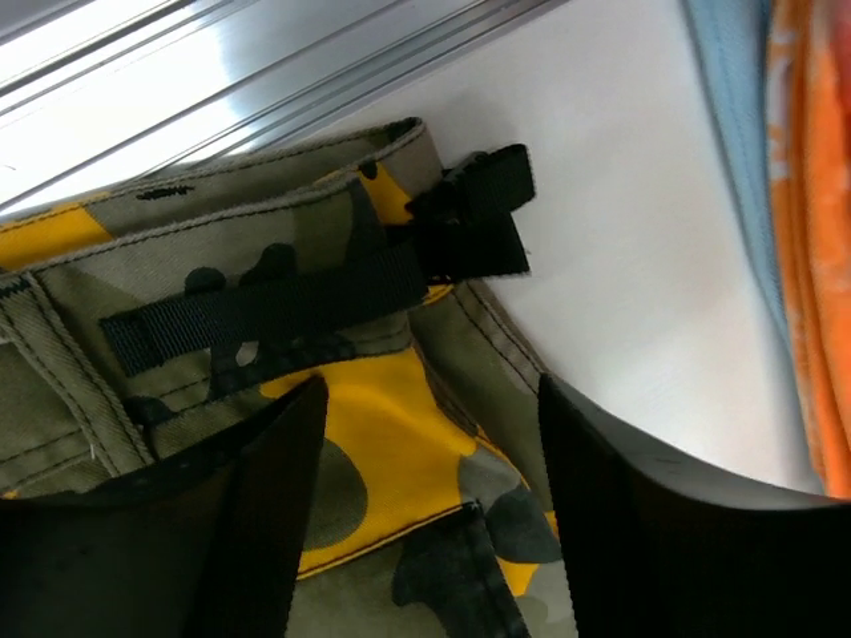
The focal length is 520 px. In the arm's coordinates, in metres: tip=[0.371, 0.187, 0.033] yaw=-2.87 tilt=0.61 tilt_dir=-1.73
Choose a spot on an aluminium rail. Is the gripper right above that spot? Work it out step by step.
Aluminium rail: pixel (200, 80)
Going straight down, the gripper lands at: (427, 385)
Error right in the image ≈ -0.053 m
Error up in the image ≈ 0.082 m
Image right, in the arm's axes = (cos(yaw), sin(yaw)) = (cos(-2.87), sin(-2.87)) = (-0.963, -0.268)
Image up, in the arm's axes = (-sin(yaw), cos(yaw)) = (0.268, -0.963)
Move = error right × image right + error up × image up = -0.053 × (-0.963, -0.268) + 0.082 × (0.268, -0.963) = (0.073, -0.065) m
Target = tip + move = (0.371, 0.187) + (0.073, -0.065) = (0.444, 0.122) m
Length of the move = √(0.073² + (-0.065)²) = 0.098 m
Lined up (within 0.02 m)? 0.098 ≥ 0.02, so no
